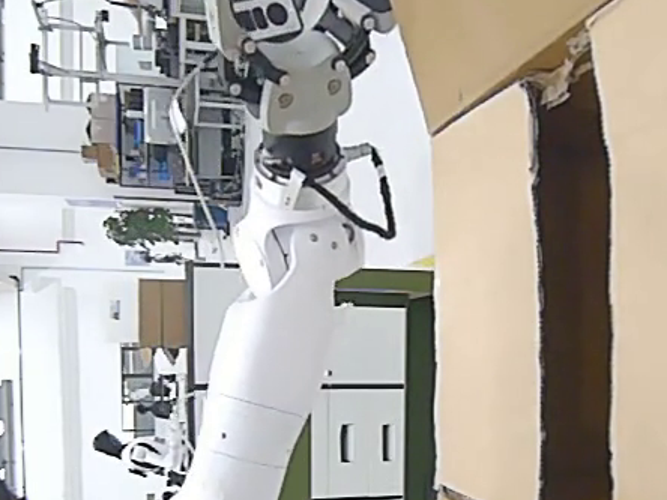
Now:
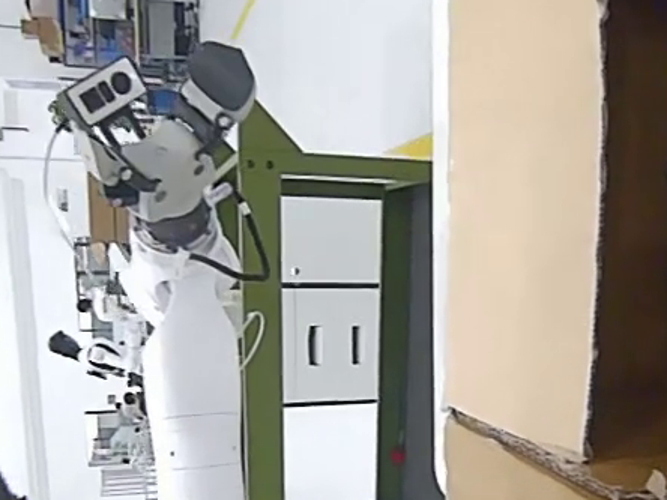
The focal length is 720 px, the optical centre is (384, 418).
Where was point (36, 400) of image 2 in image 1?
[78, 499]
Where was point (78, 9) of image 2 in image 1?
[134, 136]
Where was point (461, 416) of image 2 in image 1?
[450, 492]
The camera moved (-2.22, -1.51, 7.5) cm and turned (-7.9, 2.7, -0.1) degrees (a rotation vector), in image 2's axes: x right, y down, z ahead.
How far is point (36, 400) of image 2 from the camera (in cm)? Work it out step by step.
Match in image 1: (78, 499)
Lens distortion: small
Without the rotation = (78, 499) rotated by (7.9, -2.7, 0.1) degrees = (39, 399)
Disparity in x = 39 − 36 = 3 px, too small to triangulate
Estimated depth ≈ 625.9 cm
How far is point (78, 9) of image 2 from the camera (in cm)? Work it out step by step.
Match in image 1: (134, 136)
Lens distortion: too large to triangulate
Estimated depth ≈ 512.2 cm
